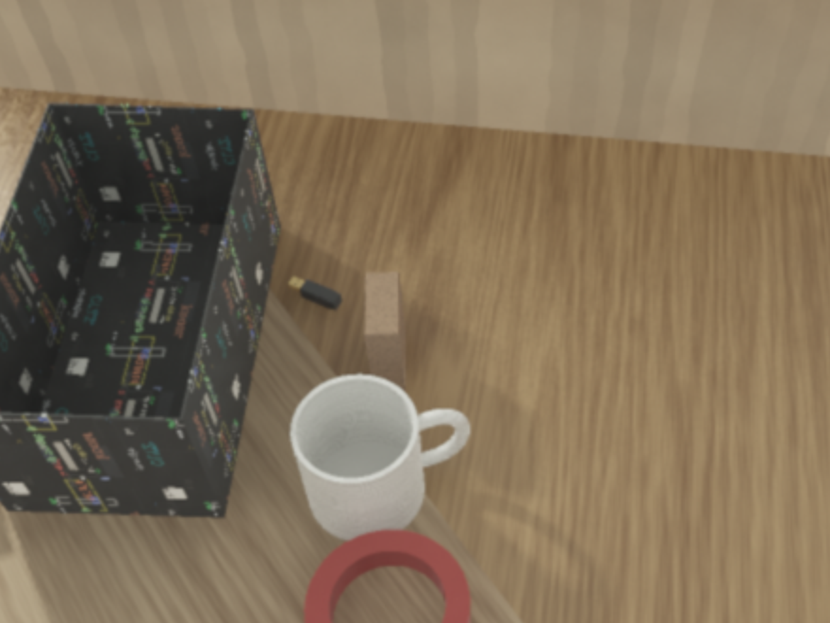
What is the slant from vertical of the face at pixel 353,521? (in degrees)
0

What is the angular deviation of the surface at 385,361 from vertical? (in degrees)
0

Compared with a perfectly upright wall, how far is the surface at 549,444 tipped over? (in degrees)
90

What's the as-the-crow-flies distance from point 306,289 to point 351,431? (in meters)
0.146

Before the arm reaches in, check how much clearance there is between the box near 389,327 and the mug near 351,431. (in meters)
0.043

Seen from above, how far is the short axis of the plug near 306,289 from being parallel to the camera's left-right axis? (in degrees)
57

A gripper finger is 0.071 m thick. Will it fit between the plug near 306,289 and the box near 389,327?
nope

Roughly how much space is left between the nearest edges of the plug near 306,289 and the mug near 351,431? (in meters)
0.124

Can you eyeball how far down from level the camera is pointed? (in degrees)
52

